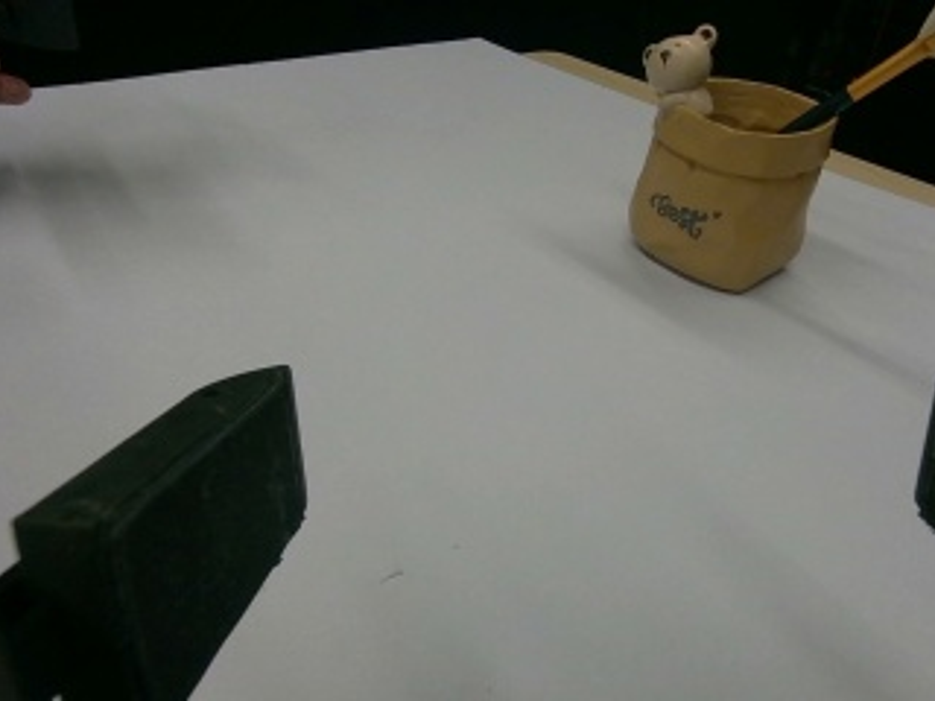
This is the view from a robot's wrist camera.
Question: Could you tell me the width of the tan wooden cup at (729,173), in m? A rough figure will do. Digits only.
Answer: 0.07

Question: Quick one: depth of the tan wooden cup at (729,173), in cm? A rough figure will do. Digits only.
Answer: 27

